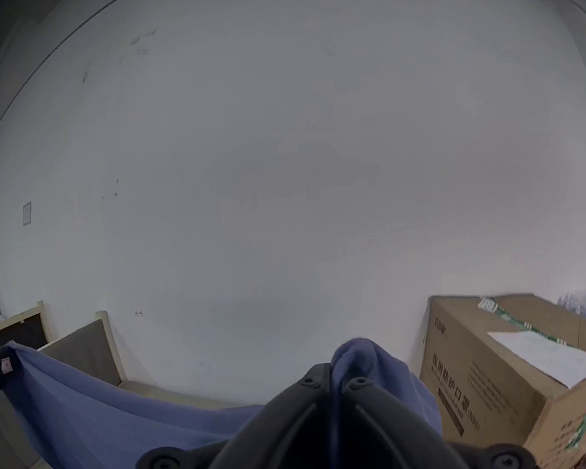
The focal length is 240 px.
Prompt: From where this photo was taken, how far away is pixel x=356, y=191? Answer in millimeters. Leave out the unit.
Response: 800

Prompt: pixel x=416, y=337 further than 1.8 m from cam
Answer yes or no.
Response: no

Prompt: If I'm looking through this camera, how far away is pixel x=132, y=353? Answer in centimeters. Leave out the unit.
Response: 97.7

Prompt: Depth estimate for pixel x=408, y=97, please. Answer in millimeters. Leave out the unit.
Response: 753

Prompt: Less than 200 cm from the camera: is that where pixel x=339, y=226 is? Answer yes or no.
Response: yes

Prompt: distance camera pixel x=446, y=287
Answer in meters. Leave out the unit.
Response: 0.763

